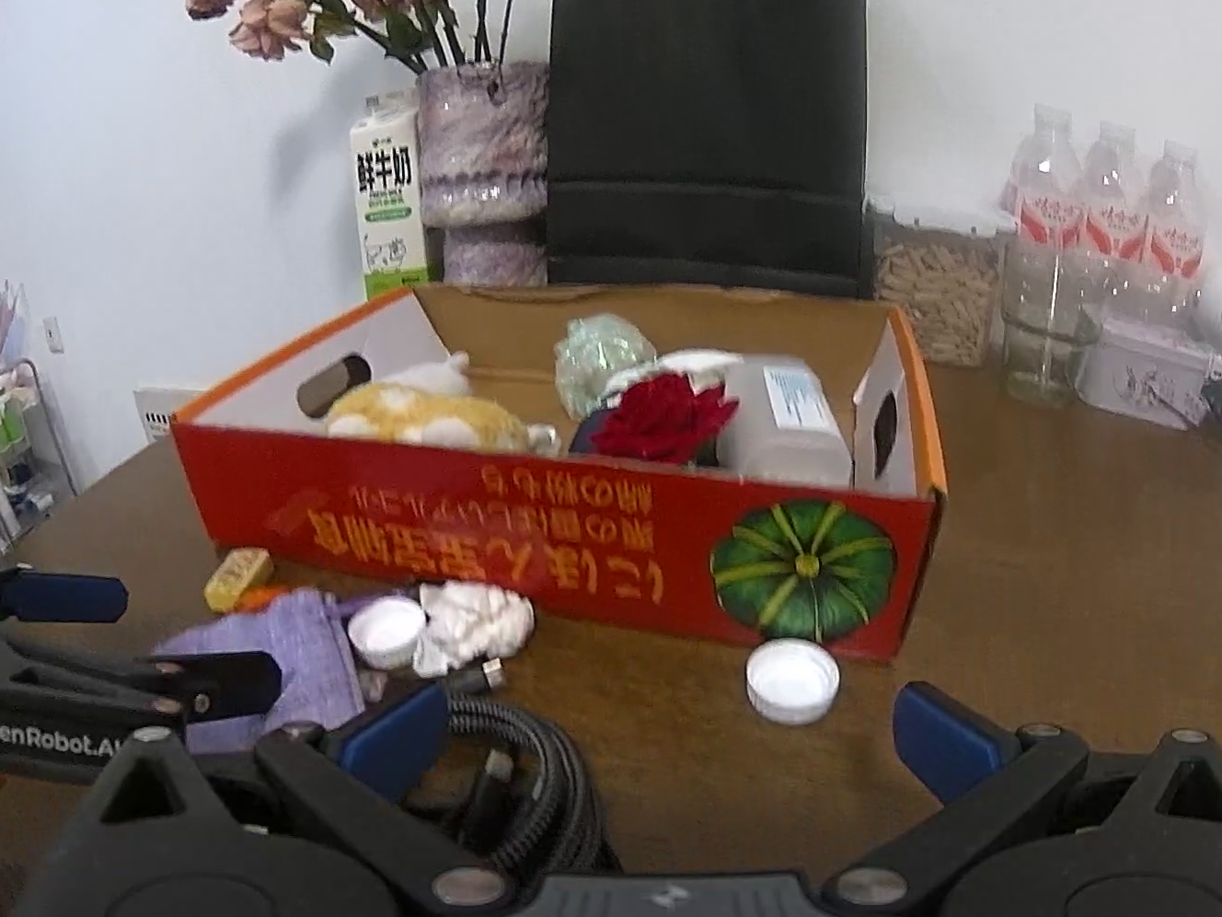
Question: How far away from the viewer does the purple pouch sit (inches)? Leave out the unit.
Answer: 8.9

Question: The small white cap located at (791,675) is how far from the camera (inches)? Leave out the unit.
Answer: 8.7

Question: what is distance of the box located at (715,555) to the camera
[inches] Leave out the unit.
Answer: 8.8

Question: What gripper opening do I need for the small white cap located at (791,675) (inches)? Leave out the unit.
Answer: 1.2

